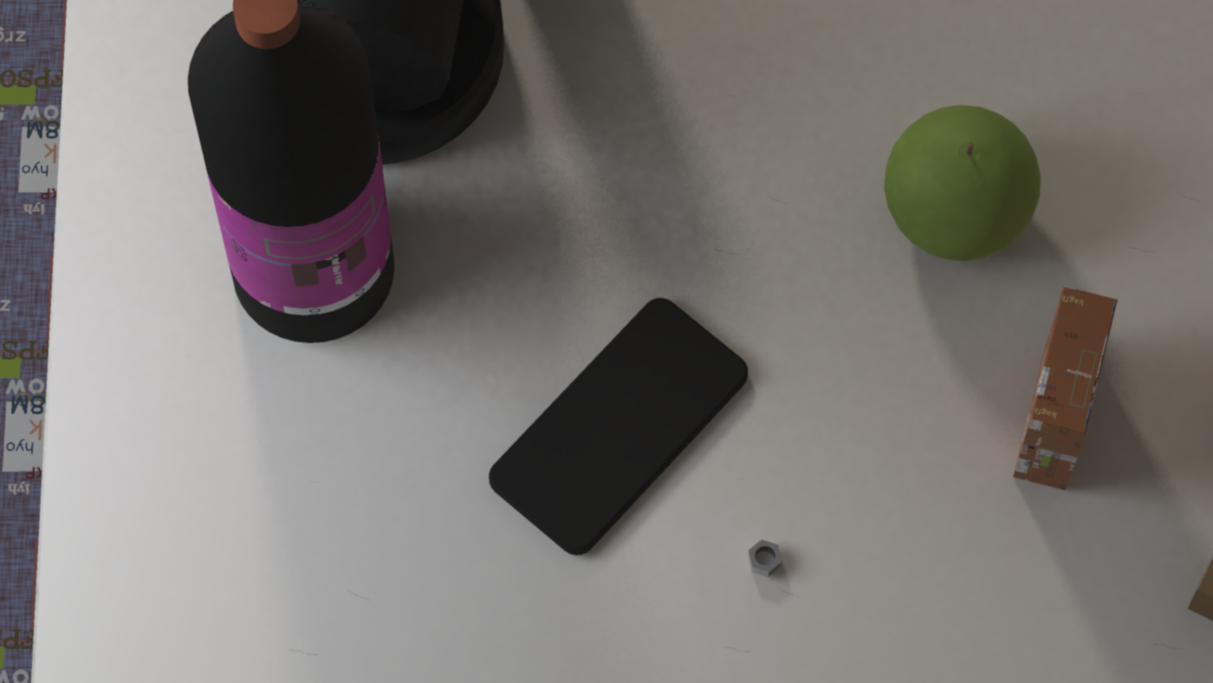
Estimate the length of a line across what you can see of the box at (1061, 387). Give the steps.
True size ≈ 3.0 cm
Endpoints: (1036, 381), (1094, 395)
Apparent size = √((1094 − 1036)² + (395 − 381)²) = 60 px
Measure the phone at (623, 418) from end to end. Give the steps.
True size ≈ 14.2 cm
Endpoints: (529, 520), (706, 330)
Apparent size = √((706 − 529)² + (520 − 330)²) = 260 px
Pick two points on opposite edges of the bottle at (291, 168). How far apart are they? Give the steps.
True size ≈ 8.6 cm
Endpoints: (208, 180), (380, 157)
Apparent size = √((380 − 208)² + (180 − 157)²) = 174 px
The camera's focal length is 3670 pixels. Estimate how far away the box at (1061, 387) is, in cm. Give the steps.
Distance = focal length × true size ÷ apparent size = 3670 × 3.0 ÷ 60 = 183.5 cm
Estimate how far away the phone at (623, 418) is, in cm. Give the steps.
Distance = focal length × true size ÷ apparent size = 3670 × 14.2 ÷ 260 = 200.4 cm
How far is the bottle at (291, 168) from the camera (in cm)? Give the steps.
Distance = focal length × true size ÷ apparent size = 3670 × 8.6 ÷ 174 = 181.4 cm
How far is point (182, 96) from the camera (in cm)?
202.2
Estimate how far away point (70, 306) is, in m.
1.976
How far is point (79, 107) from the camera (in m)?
2.020
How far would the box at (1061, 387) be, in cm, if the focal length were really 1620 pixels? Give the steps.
Distance = focal length × true size ÷ apparent size = 1620 × 3.0 ÷ 60 = 81.0 cm
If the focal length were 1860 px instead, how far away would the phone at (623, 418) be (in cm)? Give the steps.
Distance = focal length × true size ÷ apparent size = 1860 × 14.2 ÷ 260 = 101.6 cm
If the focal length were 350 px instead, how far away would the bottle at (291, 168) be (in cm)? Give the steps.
Distance = focal length × true size ÷ apparent size = 350 × 8.6 ÷ 174 = 17.3 cm
